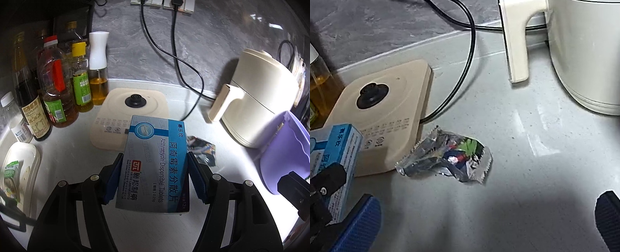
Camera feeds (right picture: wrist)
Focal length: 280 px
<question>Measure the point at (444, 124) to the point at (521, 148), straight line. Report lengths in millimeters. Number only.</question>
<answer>116</answer>
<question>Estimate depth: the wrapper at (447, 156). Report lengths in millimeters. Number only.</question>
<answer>260</answer>
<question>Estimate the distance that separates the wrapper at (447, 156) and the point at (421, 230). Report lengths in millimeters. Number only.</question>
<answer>78</answer>
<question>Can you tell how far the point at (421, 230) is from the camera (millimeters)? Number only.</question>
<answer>260</answer>
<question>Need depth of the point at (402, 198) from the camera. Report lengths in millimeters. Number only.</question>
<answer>297</answer>
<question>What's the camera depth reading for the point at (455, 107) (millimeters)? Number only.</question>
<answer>388</answer>
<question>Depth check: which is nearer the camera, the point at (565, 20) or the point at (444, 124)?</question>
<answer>point at (565, 20)</answer>
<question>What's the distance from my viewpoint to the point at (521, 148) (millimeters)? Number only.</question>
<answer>299</answer>
